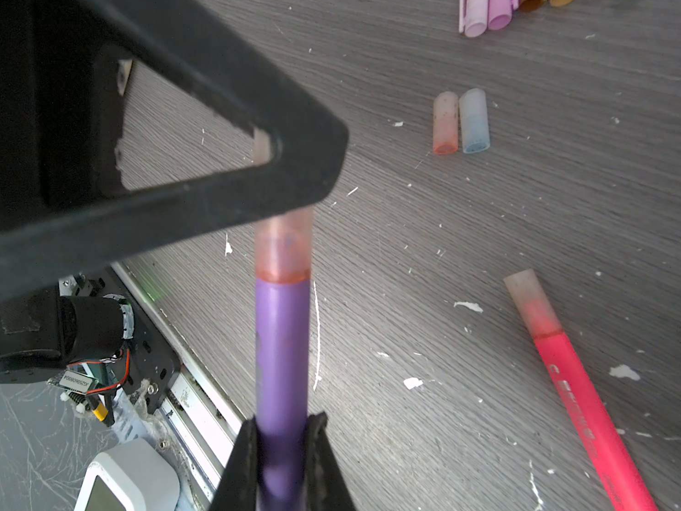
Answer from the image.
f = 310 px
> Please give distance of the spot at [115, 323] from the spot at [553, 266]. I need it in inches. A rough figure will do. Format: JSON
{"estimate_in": 15}
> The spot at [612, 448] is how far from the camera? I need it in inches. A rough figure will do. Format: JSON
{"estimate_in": 7}
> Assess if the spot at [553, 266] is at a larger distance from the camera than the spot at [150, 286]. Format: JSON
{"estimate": false}
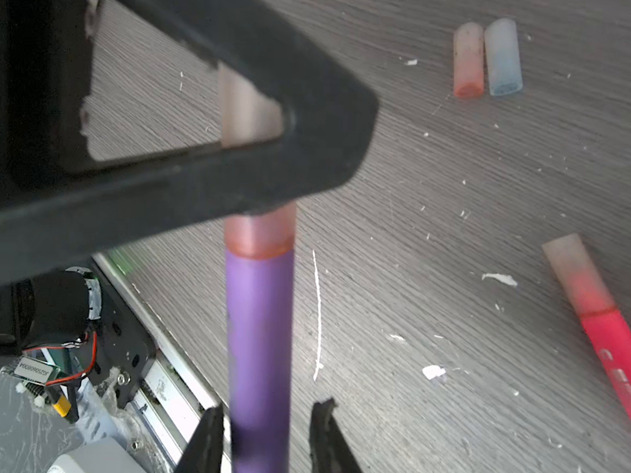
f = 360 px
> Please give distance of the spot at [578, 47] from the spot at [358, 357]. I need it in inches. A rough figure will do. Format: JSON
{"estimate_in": 8}
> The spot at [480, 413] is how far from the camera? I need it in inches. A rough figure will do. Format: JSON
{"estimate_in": 8}
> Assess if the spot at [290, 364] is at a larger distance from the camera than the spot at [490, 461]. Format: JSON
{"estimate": false}
